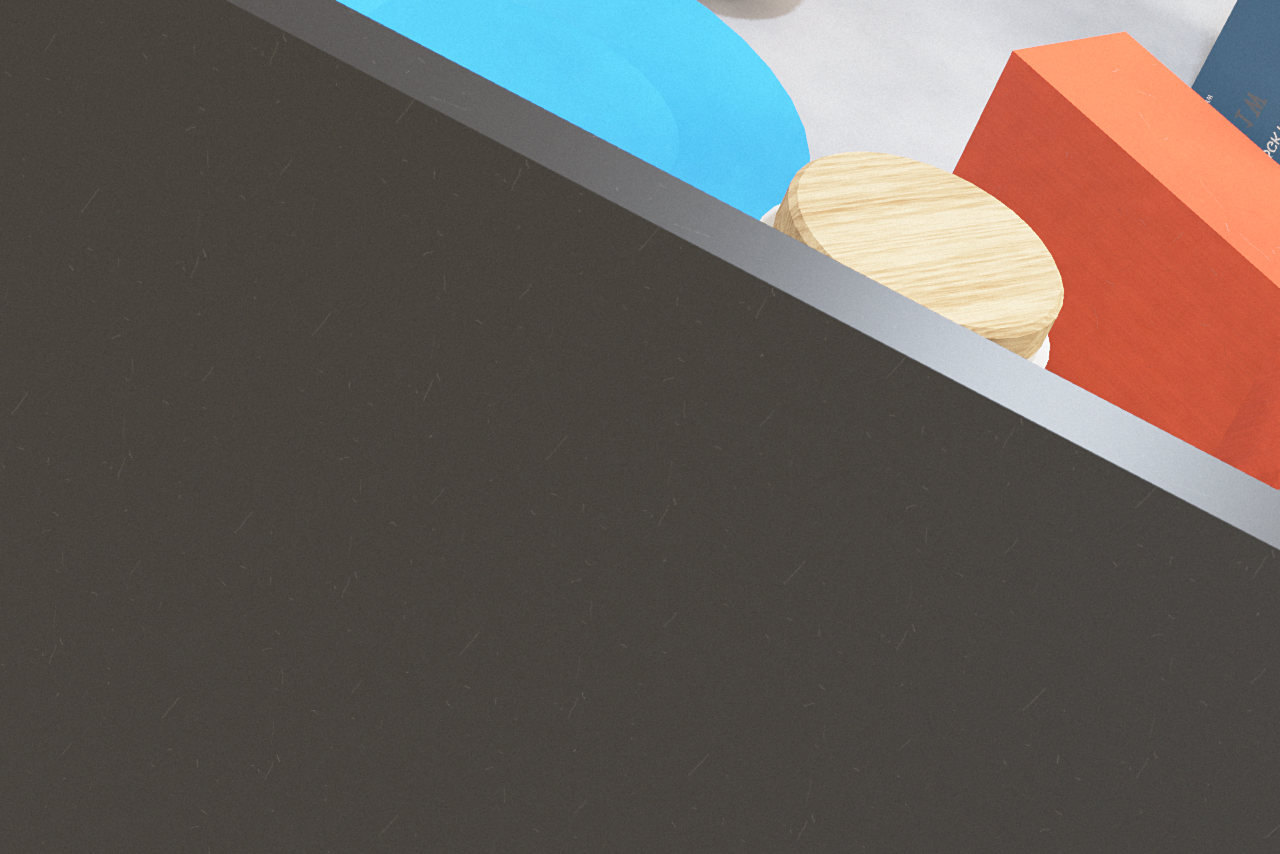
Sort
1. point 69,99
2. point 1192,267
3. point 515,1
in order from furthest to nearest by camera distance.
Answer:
point 515,1, point 1192,267, point 69,99

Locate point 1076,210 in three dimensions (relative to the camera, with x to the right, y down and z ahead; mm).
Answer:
(142, -70, 1322)

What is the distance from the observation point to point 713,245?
0.801 m

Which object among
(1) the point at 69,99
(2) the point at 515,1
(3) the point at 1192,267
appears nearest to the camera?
(1) the point at 69,99

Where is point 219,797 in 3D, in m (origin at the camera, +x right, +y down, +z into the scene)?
(-0.094, 0.082, 0.904)

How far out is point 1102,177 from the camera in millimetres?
1312

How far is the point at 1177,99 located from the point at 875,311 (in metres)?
0.564

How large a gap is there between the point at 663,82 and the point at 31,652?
0.551 metres

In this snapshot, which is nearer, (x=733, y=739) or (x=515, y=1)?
(x=733, y=739)

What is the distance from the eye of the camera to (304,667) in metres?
0.879

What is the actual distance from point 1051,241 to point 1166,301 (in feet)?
0.163

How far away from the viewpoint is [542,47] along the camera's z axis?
139.8 cm

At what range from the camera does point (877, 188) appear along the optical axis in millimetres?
1133

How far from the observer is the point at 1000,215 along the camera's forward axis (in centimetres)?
114.6

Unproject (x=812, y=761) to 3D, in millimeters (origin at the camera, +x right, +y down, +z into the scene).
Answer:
(36, 70, 847)

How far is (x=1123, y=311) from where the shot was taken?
131.5 centimetres

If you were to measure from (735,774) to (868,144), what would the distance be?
1.996 feet

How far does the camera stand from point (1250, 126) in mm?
1535

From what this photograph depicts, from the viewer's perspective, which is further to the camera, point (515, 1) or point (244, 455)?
point (515, 1)

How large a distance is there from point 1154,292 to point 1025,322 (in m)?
0.209

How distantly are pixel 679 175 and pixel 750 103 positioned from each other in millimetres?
56

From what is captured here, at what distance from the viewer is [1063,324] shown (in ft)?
4.378

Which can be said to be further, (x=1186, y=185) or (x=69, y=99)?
(x=1186, y=185)
